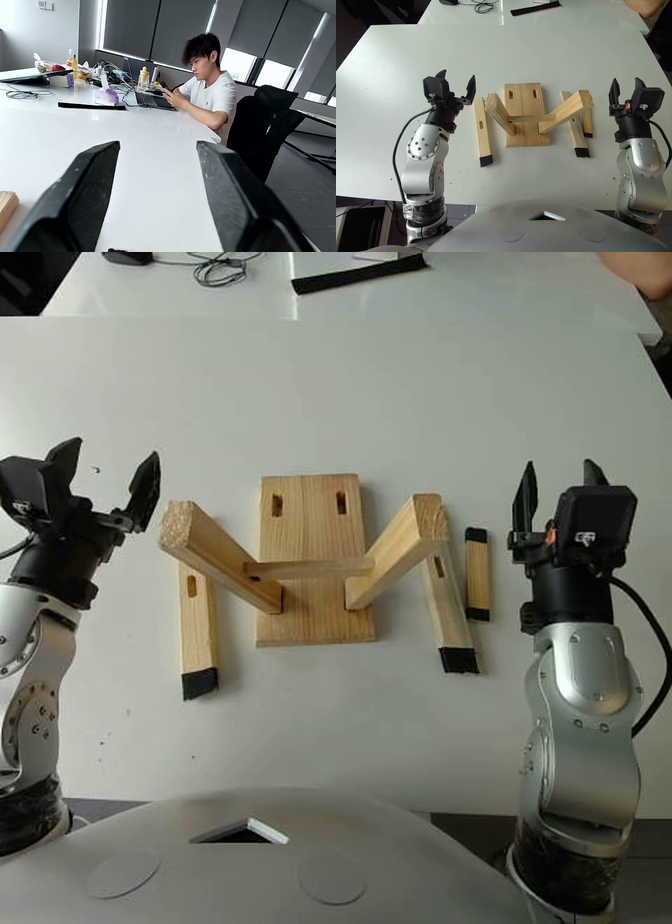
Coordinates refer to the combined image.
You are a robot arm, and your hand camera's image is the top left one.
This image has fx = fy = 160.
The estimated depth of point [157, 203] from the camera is 29.1 centimetres.
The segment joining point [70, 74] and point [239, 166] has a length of 101.0 centimetres.
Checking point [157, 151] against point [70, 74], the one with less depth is point [157, 151].
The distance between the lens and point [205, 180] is 8.7 centimetres.
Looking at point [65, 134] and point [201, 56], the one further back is point [201, 56].
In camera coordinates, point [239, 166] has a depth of 6.5 centimetres.
